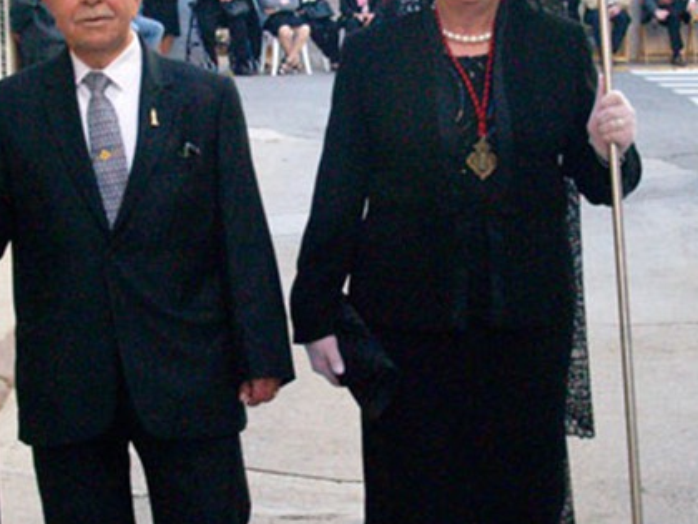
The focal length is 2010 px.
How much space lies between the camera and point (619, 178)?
4109mm

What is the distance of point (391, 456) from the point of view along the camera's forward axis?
4257 millimetres

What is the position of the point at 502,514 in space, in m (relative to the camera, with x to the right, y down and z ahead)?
(0.32, 0.53, 4.24)

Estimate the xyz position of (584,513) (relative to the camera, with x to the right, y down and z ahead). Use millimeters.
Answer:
(741, 792, 6351)

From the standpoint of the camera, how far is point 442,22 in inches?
167

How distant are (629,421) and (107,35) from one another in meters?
1.33

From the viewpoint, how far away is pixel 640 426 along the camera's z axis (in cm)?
737

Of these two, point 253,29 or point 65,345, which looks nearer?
point 65,345

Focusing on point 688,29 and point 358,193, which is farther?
point 688,29

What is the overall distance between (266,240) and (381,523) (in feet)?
2.15

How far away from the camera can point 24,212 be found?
4.23m

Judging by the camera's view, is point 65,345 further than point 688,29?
No

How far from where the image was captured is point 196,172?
13.8 feet

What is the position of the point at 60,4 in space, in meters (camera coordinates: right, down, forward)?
(-0.60, -0.53, 4.15)

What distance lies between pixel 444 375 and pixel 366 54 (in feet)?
2.28

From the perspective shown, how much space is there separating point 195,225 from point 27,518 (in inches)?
96.4

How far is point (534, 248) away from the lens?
13.7 feet

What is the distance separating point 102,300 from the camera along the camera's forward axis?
4.14m

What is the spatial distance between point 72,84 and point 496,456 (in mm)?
1187

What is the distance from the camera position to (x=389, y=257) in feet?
13.7

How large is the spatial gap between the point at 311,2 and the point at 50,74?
58.3 feet
